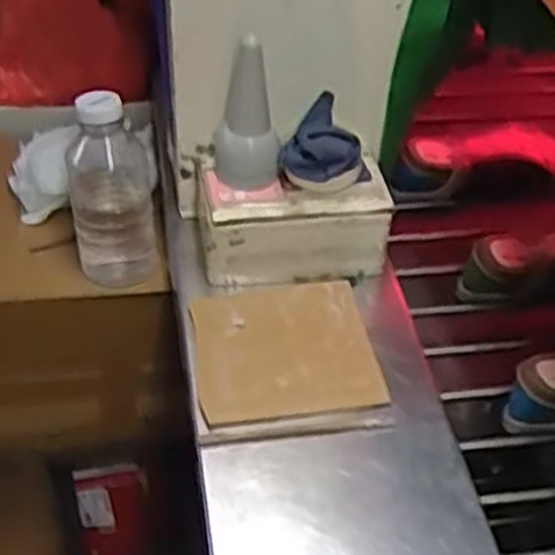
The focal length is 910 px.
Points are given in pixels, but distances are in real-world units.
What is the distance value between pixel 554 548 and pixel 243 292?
0.41m

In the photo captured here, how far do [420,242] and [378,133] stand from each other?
17.2cm

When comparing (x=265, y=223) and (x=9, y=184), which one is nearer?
(x=265, y=223)

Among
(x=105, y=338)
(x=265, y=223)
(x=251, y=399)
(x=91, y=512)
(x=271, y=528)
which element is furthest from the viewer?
(x=91, y=512)

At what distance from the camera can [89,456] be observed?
1.36m

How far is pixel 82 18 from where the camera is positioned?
4.121 ft

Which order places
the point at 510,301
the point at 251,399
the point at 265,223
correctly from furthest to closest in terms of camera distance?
the point at 510,301 → the point at 265,223 → the point at 251,399

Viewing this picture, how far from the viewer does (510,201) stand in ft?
4.16

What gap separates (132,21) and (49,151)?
0.23m

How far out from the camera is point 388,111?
3.419 ft

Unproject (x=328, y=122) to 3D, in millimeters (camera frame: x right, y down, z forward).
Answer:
(56, -167, 1002)

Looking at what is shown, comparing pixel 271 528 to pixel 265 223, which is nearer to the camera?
pixel 271 528

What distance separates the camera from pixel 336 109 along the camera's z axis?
1021 mm

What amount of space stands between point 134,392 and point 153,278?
19.5 cm

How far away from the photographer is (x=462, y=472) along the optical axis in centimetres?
81.3

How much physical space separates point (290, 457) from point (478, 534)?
0.18 metres

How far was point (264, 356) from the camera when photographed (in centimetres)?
89.8

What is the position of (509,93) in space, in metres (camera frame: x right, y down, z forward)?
(0.354, -0.280, 1.413)

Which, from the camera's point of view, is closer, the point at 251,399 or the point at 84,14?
the point at 251,399

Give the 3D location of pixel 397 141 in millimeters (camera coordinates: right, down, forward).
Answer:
(142, -161, 1095)

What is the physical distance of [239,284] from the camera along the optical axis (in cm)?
99.4

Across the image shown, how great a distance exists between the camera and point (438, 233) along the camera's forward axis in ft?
3.88

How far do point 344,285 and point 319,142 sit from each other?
6.16 inches
